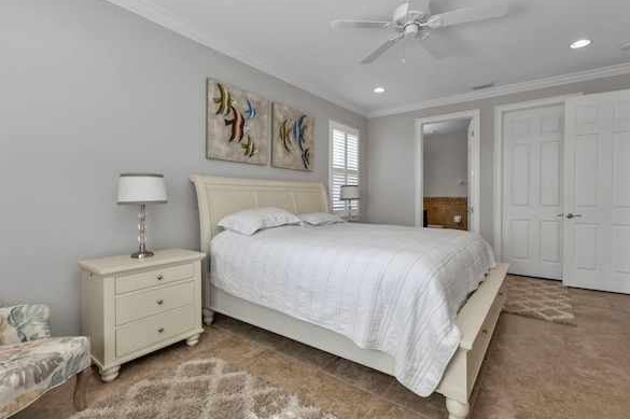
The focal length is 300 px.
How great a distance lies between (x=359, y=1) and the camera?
2374mm

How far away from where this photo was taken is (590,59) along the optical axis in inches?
131

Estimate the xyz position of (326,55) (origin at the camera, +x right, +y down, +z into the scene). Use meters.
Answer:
(0.13, -1.68, 3.26)

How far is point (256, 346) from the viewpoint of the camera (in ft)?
7.52

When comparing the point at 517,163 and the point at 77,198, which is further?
the point at 517,163

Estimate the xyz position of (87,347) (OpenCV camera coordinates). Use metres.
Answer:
(-1.13, 0.68, 1.50)

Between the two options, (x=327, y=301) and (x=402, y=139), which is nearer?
(x=327, y=301)

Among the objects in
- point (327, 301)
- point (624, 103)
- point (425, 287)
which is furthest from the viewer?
point (624, 103)

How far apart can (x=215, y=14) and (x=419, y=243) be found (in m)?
2.51

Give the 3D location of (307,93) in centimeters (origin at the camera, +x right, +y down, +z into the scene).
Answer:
(-10, -160, 413)

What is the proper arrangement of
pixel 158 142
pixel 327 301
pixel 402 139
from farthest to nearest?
1. pixel 402 139
2. pixel 158 142
3. pixel 327 301

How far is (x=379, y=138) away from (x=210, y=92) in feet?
10.8

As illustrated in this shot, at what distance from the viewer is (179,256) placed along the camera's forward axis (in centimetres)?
220

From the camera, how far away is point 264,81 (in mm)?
3482

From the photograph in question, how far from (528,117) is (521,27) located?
1.84 meters

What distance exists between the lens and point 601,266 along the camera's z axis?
136 inches

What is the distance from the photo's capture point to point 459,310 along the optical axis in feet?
5.71

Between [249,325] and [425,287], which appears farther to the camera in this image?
[249,325]

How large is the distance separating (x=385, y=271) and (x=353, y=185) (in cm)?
325

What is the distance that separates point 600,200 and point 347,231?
122 inches

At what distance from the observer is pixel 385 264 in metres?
1.66

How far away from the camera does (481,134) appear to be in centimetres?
440

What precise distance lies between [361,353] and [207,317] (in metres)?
1.54
